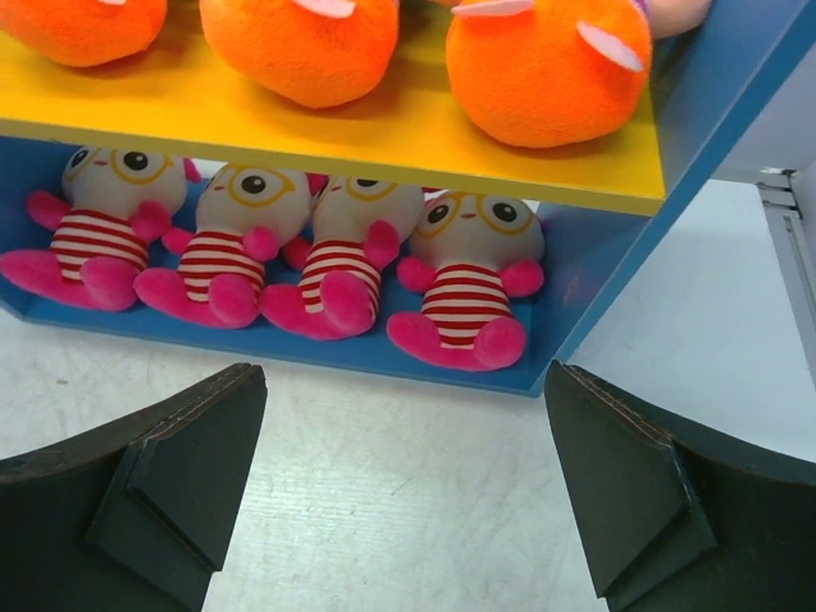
To bring the peach-headed toy at <125, 194> within the gripper's grasp, should the gripper travel toward the camera image's right side? No.
If a pan meant to centre the yellow shelf board at <174, 98> went the right way but far too far, which edge of the view would the yellow shelf board at <174, 98> drift toward, left or right? Right.
Were the peach-headed toy at <125, 194> moved across to the gripper's other side, would it appear left of the gripper in the image? No.
